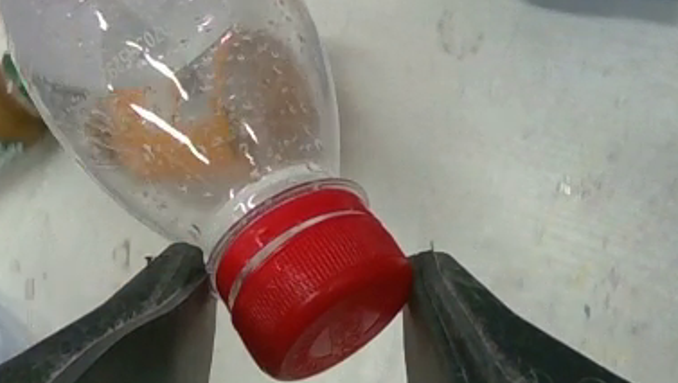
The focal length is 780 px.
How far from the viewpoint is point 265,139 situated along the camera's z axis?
137 millimetres

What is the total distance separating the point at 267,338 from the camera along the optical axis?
4.79 inches

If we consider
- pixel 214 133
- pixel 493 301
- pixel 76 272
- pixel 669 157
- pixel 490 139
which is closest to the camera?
pixel 493 301

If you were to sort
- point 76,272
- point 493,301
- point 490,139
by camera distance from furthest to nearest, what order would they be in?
1. point 76,272
2. point 490,139
3. point 493,301

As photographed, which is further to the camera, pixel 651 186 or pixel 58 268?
pixel 58 268

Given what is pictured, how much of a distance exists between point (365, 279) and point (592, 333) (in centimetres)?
22.3

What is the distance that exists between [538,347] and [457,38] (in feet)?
0.924

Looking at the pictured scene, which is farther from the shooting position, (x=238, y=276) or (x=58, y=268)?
(x=58, y=268)

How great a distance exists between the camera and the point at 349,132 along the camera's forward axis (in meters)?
0.368

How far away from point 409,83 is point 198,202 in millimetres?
238

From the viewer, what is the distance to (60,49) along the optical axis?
149 millimetres

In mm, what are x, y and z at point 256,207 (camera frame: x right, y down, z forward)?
(-14, 3, 128)

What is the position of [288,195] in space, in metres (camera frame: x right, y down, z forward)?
(-0.008, 0.000, 0.128)

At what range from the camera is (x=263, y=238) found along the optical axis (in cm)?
12.4

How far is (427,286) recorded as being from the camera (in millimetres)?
118

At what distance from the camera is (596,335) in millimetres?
316

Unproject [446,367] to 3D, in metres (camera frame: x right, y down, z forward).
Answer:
(0.013, 0.021, 0.096)

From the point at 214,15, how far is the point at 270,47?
0.039 ft

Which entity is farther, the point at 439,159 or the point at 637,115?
the point at 439,159

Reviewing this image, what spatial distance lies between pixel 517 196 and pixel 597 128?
0.145 ft

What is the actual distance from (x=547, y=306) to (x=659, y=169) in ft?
0.236

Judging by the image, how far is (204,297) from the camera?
0.130 m

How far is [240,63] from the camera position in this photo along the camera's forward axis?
0.141m
